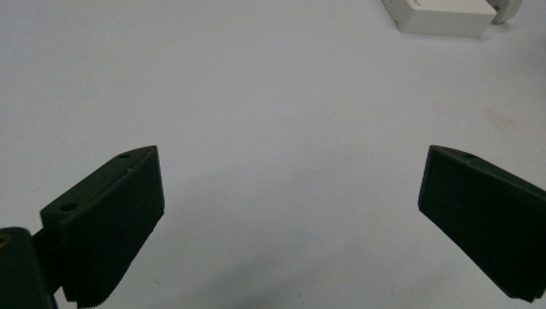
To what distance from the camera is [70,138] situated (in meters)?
0.162

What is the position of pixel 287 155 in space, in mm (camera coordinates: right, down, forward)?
(9, 0, 170)

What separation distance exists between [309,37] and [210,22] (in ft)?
0.296

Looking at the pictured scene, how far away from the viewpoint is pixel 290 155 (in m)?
0.170

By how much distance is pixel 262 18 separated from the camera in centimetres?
26.3

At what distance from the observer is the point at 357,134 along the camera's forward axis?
18.5 centimetres

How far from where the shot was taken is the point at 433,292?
5.12 inches

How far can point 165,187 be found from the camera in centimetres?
15.0

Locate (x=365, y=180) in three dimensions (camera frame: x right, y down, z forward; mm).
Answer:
(54, 15, 164)

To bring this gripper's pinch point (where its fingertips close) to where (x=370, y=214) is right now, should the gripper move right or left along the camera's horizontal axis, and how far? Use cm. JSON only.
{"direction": "right", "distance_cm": 4.3}

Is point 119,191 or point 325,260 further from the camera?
point 325,260

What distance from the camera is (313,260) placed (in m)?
0.134

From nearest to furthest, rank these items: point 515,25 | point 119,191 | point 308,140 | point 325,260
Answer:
point 119,191 < point 325,260 < point 308,140 < point 515,25

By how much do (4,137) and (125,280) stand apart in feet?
0.382

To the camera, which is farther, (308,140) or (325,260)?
(308,140)

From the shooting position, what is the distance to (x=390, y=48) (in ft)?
0.832

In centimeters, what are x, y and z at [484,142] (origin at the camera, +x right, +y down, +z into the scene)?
(14.7, -0.9, 19.2)

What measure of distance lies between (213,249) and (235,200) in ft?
0.090

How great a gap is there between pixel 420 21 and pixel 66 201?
307 mm

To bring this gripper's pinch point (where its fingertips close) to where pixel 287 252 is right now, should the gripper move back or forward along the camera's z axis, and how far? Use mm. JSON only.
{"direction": "forward", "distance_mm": 21}

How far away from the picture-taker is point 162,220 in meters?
0.139

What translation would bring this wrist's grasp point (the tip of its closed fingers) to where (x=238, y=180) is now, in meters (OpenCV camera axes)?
(-0.029, 0.007, 0.043)

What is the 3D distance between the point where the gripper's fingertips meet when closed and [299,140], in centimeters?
6.7

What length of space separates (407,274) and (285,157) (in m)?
0.088

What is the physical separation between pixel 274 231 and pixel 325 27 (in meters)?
0.207

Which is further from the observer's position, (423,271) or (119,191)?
(423,271)

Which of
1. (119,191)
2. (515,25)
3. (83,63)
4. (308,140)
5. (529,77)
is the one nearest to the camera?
(119,191)
